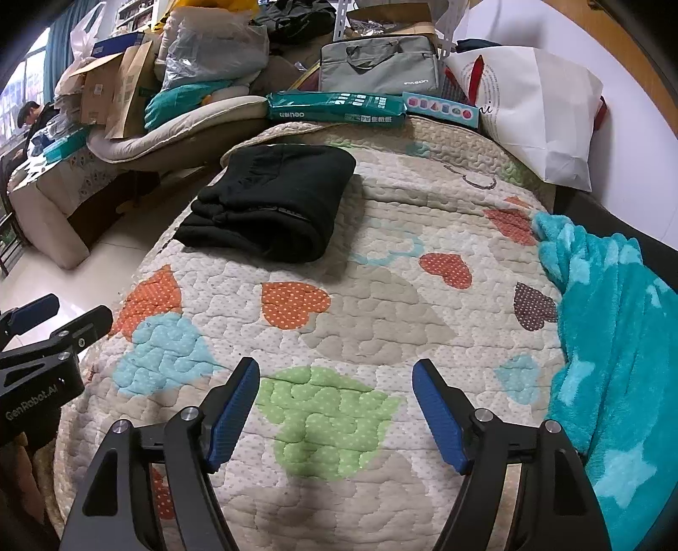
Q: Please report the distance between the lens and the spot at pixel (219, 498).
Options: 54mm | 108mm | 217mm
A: 108mm
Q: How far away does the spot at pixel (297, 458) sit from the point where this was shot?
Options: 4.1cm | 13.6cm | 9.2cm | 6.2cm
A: 13.6cm
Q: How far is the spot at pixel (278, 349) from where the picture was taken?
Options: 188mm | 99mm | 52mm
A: 188mm
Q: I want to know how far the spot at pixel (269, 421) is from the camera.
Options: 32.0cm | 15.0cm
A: 15.0cm
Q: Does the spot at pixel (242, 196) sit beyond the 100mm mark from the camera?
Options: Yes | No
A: Yes
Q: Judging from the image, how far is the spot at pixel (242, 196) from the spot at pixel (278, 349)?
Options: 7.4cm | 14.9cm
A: 14.9cm
